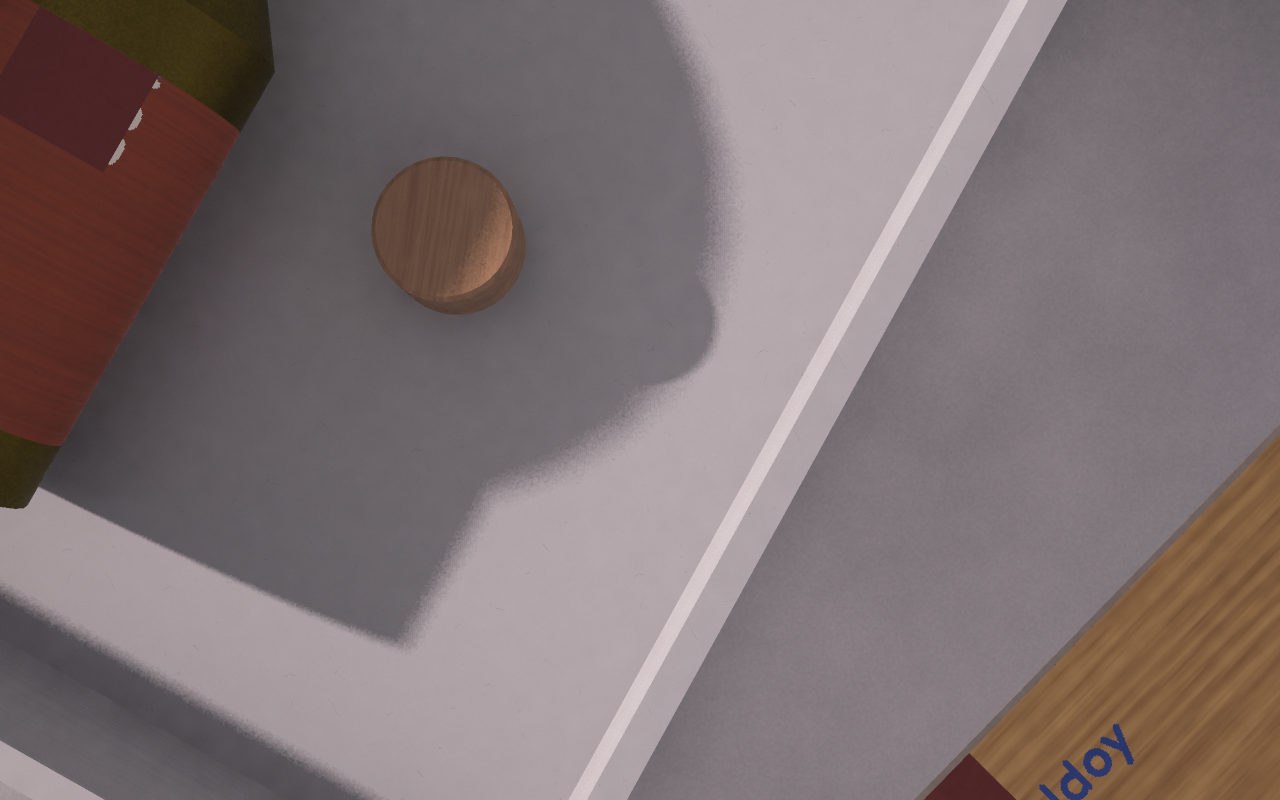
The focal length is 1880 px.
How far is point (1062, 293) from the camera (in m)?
0.430
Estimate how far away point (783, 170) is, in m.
0.428
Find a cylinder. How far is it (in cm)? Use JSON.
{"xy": [449, 235], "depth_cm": 39.7}
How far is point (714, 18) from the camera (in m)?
0.430
